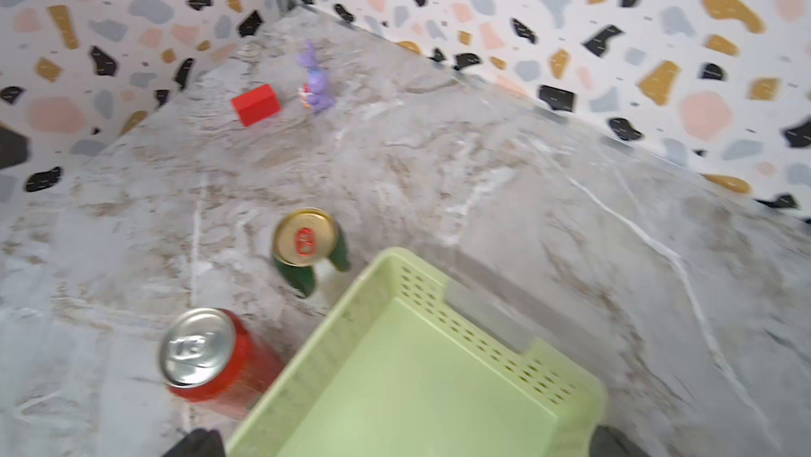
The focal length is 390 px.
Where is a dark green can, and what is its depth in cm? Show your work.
Location: (309, 240)
Edges: (277, 269), (340, 227)
Size in pixels = sqrt((340 - 277)**2 + (269 - 227)**2) = 76 px
True size ~ 6.0 cm
Distance from the camera = focal length * true size / size in pixels = 390 * 6.0 / 76 = 30.8 cm
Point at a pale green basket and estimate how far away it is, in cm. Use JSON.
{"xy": [409, 448], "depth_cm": 34.1}
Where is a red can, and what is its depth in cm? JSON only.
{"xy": [218, 366], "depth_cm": 27.4}
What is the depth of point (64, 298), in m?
0.426
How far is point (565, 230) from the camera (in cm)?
45.2
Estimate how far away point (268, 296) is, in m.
0.421
